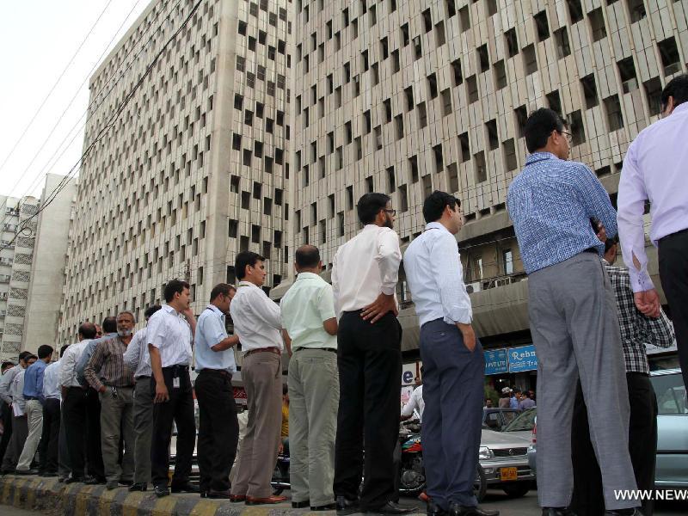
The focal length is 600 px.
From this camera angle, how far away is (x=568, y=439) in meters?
2.75

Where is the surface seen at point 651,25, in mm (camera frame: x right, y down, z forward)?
(11775, -8910, 22813)

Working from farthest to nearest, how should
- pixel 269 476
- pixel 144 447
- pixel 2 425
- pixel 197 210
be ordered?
1. pixel 197 210
2. pixel 2 425
3. pixel 144 447
4. pixel 269 476

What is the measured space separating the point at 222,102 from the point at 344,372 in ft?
155

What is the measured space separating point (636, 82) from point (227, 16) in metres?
37.5

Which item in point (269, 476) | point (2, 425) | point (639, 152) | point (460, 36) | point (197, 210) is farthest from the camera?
point (197, 210)

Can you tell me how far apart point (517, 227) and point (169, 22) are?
207ft

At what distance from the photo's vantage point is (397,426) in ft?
12.6

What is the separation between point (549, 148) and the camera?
3325 millimetres

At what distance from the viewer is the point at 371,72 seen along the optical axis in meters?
36.9

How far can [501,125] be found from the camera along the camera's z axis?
27898mm

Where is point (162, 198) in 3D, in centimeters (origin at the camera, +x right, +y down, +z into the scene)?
(-1568, -518, 5273)

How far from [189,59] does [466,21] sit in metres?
31.3

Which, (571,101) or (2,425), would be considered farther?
(571,101)

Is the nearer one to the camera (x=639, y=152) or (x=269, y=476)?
(x=639, y=152)

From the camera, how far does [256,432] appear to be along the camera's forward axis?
16.1 ft

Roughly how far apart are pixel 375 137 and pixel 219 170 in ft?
51.9

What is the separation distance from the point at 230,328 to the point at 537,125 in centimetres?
4629

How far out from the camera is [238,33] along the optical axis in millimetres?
51655

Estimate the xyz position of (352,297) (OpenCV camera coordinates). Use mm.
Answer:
(56, 271, 4086)

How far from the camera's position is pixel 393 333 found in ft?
12.8

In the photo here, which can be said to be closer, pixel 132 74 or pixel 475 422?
pixel 475 422

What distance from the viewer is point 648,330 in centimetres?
343
